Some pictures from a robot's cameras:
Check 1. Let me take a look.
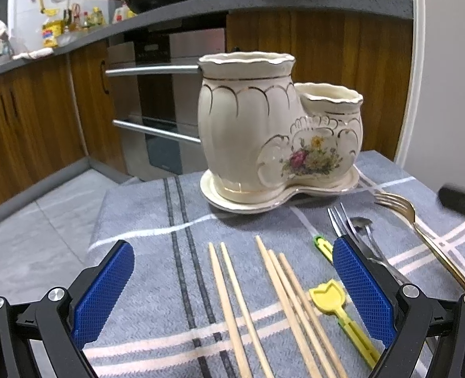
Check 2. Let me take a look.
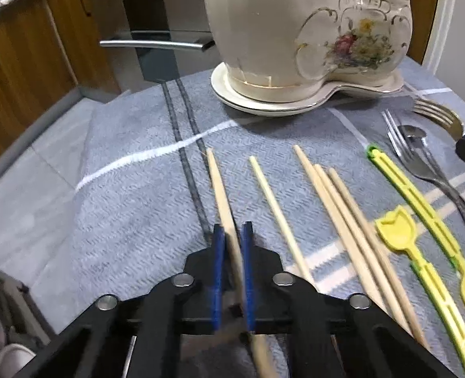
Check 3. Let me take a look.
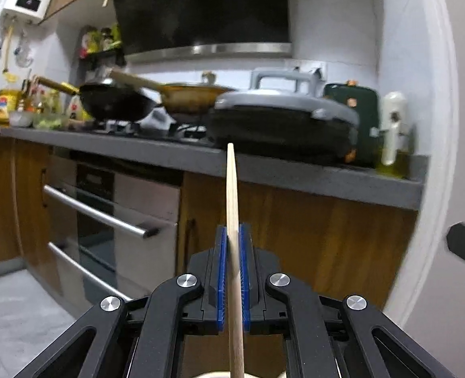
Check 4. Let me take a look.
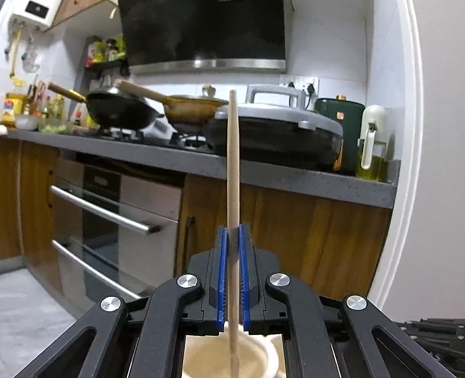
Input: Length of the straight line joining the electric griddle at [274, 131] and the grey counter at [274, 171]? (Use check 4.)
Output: 2.9in
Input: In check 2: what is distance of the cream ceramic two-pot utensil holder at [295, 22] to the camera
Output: It's 4.3in away.
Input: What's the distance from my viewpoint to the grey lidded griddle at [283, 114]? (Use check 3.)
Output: Looks like 14.1in.
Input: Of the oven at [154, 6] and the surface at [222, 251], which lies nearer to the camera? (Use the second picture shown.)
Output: the surface at [222, 251]
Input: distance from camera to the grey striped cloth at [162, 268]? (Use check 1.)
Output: Estimated at 7.8in.
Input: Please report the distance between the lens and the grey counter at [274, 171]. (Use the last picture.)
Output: 17.7in or so.
